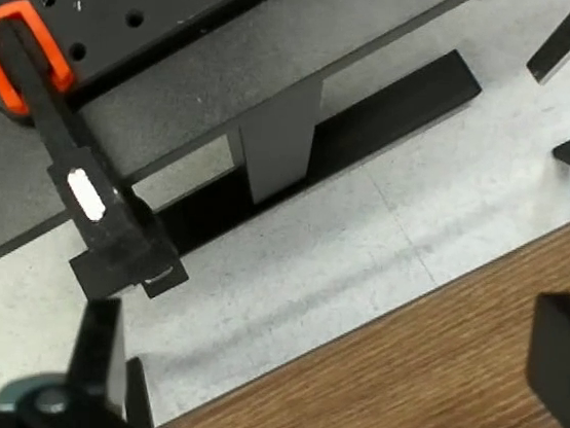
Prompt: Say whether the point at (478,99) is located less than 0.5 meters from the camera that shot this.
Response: No.

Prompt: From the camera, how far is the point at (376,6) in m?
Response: Roughly 0.293 meters.

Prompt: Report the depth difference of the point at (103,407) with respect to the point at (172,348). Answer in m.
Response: About -0.948 meters.

